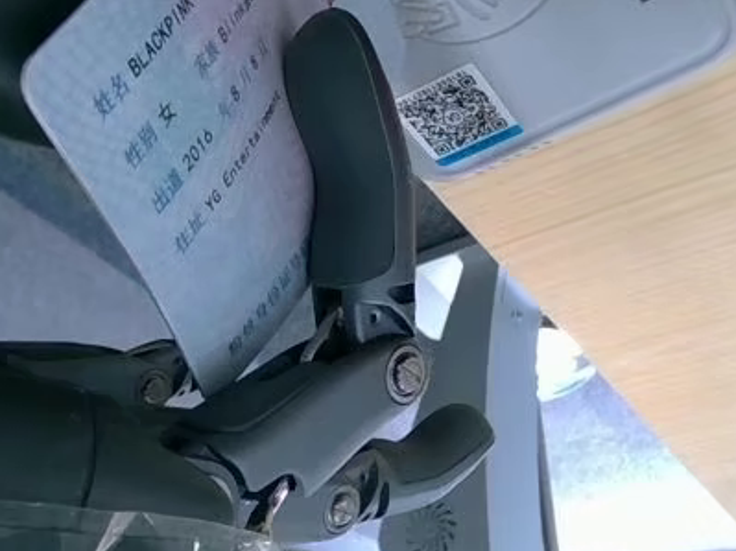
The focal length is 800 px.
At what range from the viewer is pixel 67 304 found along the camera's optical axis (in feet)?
5.475

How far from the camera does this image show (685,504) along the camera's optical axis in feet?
7.767

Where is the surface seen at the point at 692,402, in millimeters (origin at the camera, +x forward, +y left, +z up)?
(347, -139, -54)

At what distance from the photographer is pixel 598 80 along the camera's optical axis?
16.9 cm

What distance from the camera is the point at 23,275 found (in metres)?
1.603

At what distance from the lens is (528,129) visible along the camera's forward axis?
7.12 inches

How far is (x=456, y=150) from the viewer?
0.189m

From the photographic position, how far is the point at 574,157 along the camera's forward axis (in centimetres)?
23.2

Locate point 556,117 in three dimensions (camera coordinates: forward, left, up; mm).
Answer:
(177, -42, 36)

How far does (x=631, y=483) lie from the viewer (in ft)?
7.435

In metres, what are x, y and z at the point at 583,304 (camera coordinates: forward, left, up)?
(0.292, -0.078, -0.010)

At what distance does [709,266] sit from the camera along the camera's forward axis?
0.890ft
